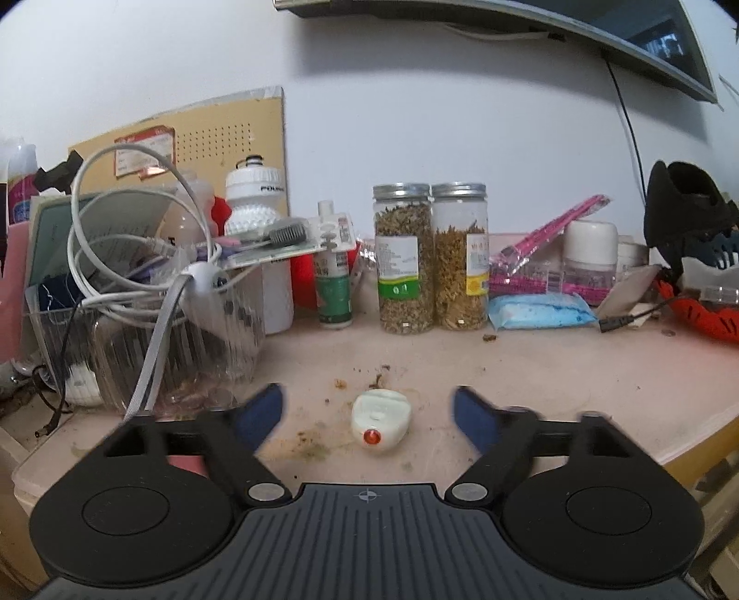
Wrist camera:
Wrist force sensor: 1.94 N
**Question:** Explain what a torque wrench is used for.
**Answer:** A torque wrench is used to tighten a bolt or nut to a specific torque.

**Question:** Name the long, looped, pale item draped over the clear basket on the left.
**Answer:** A white cable

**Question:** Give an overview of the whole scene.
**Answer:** A cluttered, pale pinkish tabletop stands against a white wall, with a clear basket, bottles, jars and assorted packets along its back and sides. A small whitish object with a red spot sits near the front, between the gripper's fingers. Part of a dark screen is visible on the wall above.

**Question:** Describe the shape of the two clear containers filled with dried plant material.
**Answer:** They are tall, upright cylinders.

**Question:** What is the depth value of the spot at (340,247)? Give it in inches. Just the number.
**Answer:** 11

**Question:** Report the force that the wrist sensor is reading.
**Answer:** The wrist sensor reads 1.94 N.

